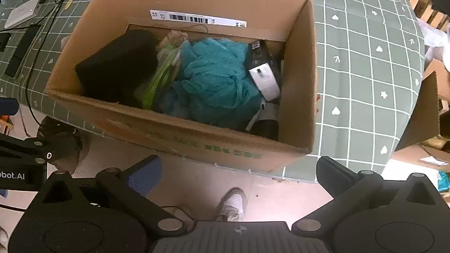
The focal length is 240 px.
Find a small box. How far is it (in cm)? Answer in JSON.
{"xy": [262, 65], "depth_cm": 26.5}
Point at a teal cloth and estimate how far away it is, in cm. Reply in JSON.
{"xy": [214, 91], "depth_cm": 26.6}
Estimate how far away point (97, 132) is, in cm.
33.8
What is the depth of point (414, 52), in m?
0.406
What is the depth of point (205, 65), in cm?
27.0
